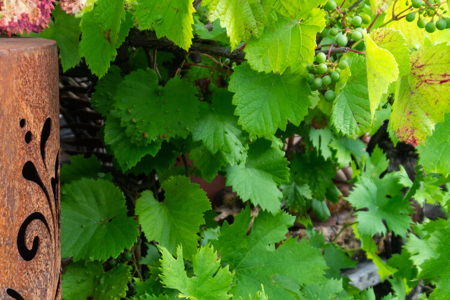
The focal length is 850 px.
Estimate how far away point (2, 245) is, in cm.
78.9
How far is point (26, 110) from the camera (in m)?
0.796
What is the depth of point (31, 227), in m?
0.820
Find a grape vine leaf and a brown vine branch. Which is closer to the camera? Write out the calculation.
Grape vine leaf: pixel (106, 14), depth: about 91.3 cm
Brown vine branch: pixel (178, 49), depth: about 104.4 cm
Comparison: 91.3 < 104.4
Closer to the camera: grape vine leaf
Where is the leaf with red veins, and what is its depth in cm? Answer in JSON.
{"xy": [428, 91], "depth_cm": 91.4}
